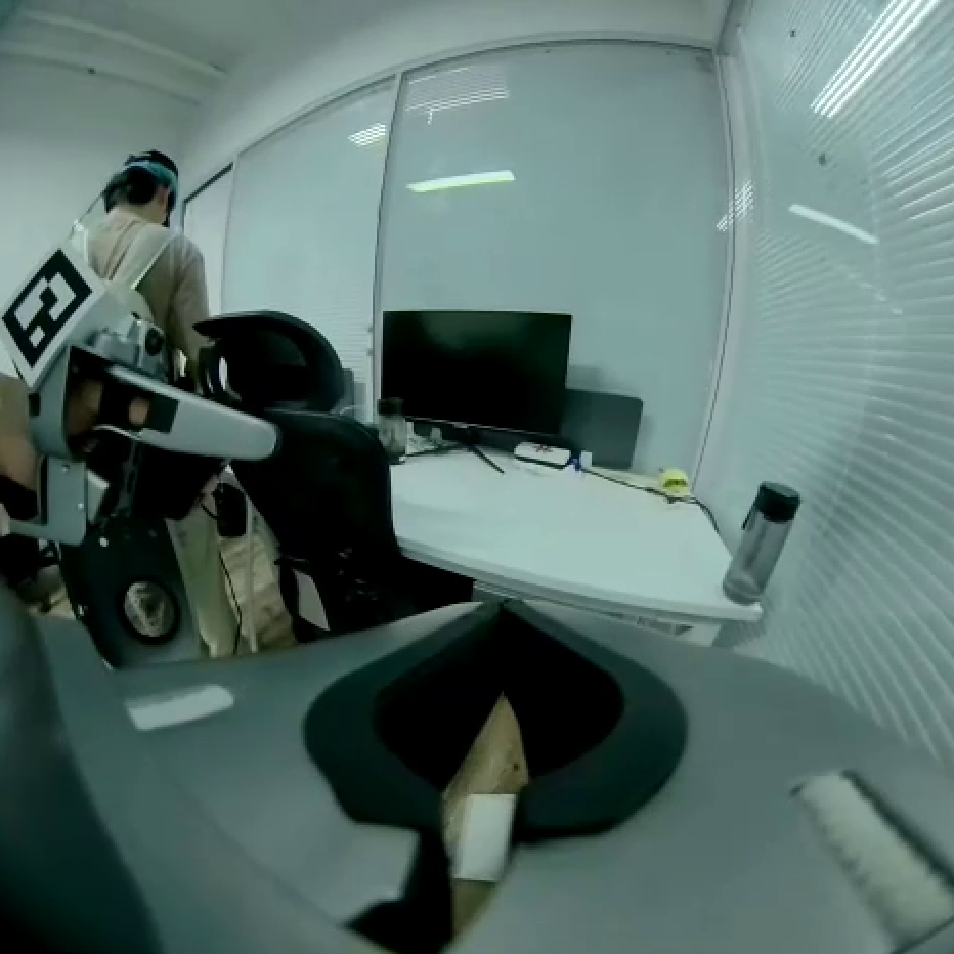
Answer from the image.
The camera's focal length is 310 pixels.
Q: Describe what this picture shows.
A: A wide-angle view of an office with a white desk holding a monitor and bottles, a black chair, a person standing at the left beside a device with a black-and-white marker, and gripper parts in the foreground.
Q: Tell me if the dark monitor near (475, 373) is wider than 14 cm.
A: yes
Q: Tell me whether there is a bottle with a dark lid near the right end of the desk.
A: Yes, a bottle with a dark lid stands near the right end of the desk.
Q: How far into the scene is the object near (555, 529), counting from the camera in centimetres?
A: 59.1 cm
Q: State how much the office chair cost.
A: I can't tell the chair's price from the photo.
